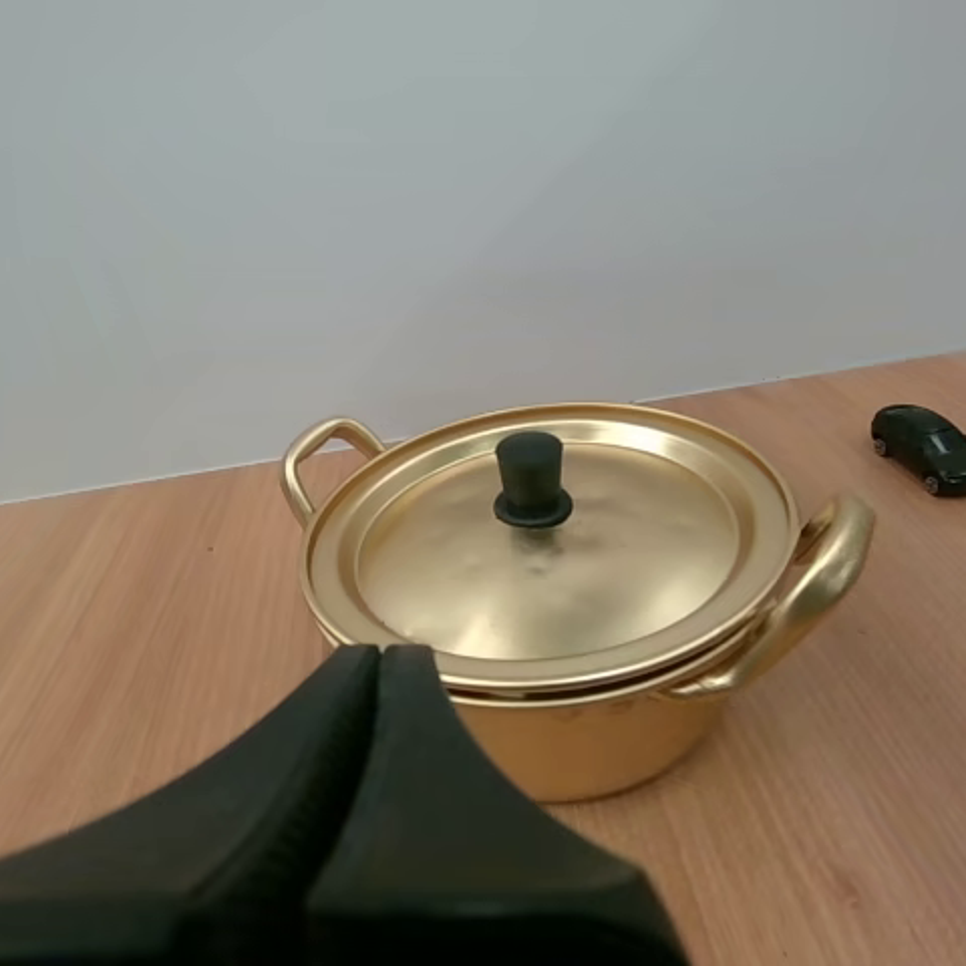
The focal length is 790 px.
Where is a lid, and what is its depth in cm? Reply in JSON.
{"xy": [564, 548], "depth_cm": 25.3}
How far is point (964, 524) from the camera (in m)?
0.35
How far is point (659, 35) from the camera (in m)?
0.40
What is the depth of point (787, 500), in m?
0.26
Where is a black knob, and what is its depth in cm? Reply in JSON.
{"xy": [532, 502], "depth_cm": 26.3}
